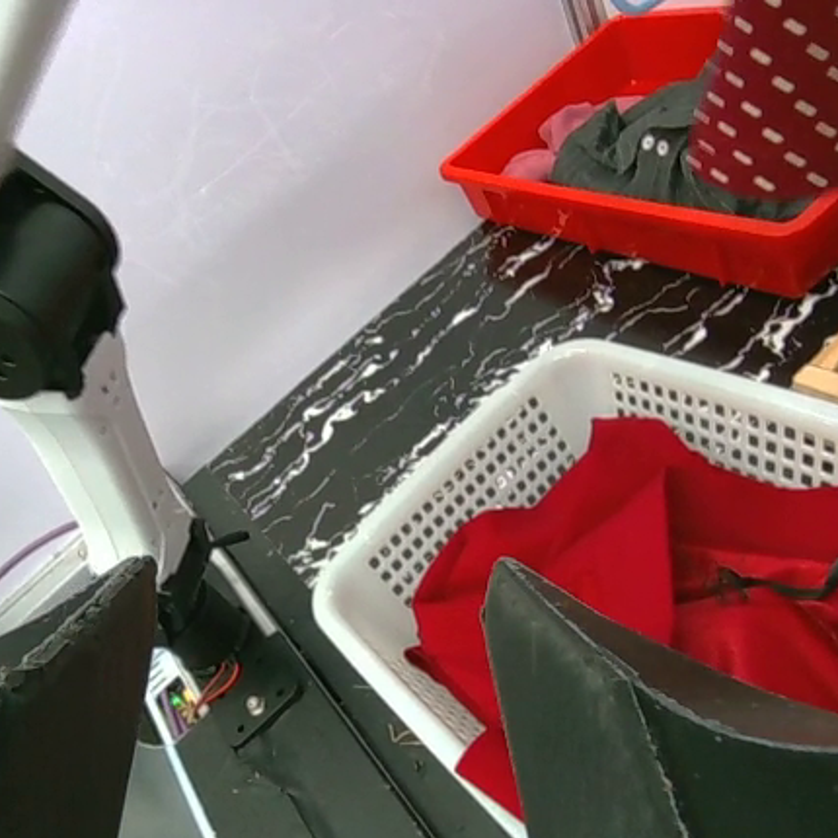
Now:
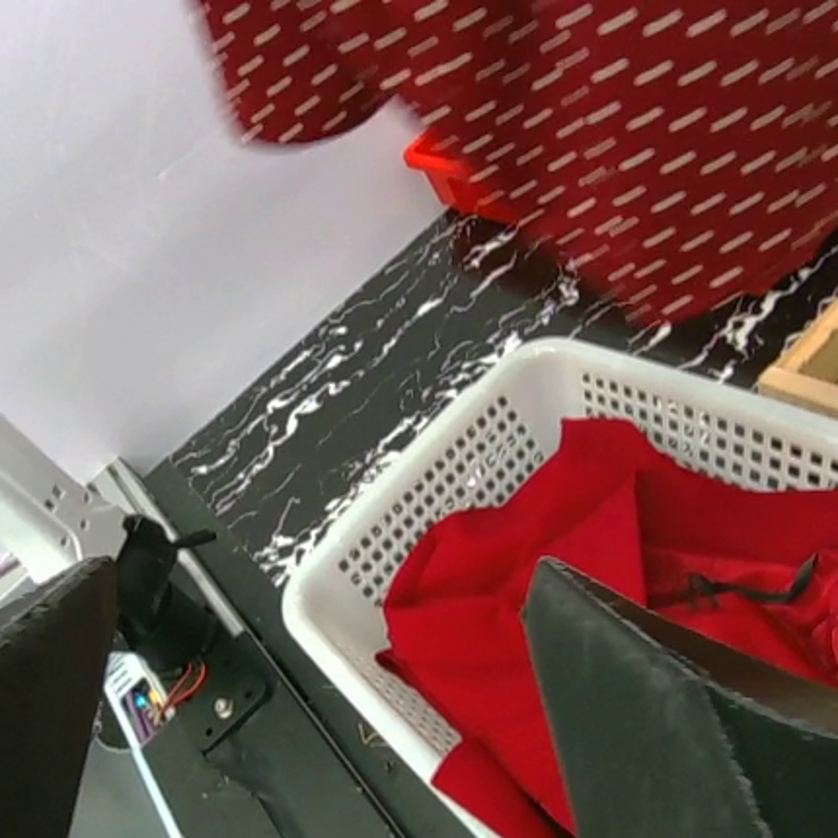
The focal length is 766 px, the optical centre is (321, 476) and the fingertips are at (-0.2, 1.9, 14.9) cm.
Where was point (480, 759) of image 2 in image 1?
[505, 748]
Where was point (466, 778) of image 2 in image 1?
[490, 767]
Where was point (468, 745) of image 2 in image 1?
[491, 734]
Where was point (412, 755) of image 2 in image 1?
[440, 748]
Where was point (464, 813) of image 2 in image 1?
[488, 800]
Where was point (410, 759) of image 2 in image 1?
[439, 753]
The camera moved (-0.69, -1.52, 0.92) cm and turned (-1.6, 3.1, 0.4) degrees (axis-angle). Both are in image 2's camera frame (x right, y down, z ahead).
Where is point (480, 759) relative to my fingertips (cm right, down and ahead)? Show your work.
Match in image 1: (505, 748)
Lens distortion: small
Without the rotation = (505, 748) rotated by (1.6, -3.1, -0.4) degrees = (462, 720)
Parallax in y = 720 - 759 = -39 px
Pixels from centre = 720 - 476 = 244 px
Depth = (focal length × move down - pixels from centre × move ahead) / parallax = (766 × (-1.52) - 244 × 0.92) / (-39) = (-1164.32 - 224.48) / (-39) = -1388.8 / (-39) = 35.6 cm
Right of the camera = (x - centre x) × depth / focal length = (480 - 321) × 35.6 / 766 = 7.4 cm
Down from the camera = (y - centre y) × depth / focal length = (759 - 476) × 35.6 / 766 = 13.2 cm
Offset = (right, down, depth) - fingertips = (7.4, 13.2, 35.6) - (-0.2, 1.9, 14.9) = (7.6, 11.3, 20.7) cm
Between the fingers? no
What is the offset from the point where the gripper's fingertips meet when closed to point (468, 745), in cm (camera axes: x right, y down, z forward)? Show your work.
Match in image 1: (491, 734)
Lens distortion: small
Without the rotation = (491, 734) rotated by (1.6, -3.1, -0.4) degrees = (448, 707)
Parallax in y = 707 - 745 = -38 px
Pixels from centre = 707 - 476 = 231 px
Depth = (focal length × move down - pixels from centre × move ahead) / parallax = (766 × (-1.52) - 231 × 0.92) / (-38) = (-1164.32 - 212.52) / (-38) = -1376.84 / (-38) = 36.2 cm
Right of the camera = (x - centre x) × depth / focal length = (468 - 321) × 36.2 / 766 = 6.9 cm
Down from the camera = (y - centre y) × depth / focal length = (745 - 476) × 36.2 / 766 = 12.7 cm
Offset = (right, down, depth) - fingertips = (6.9, 12.7, 36.2) - (-0.2, 1.9, 14.9) = (7.1, 10.8, 21.3) cm
Between the fingers? no
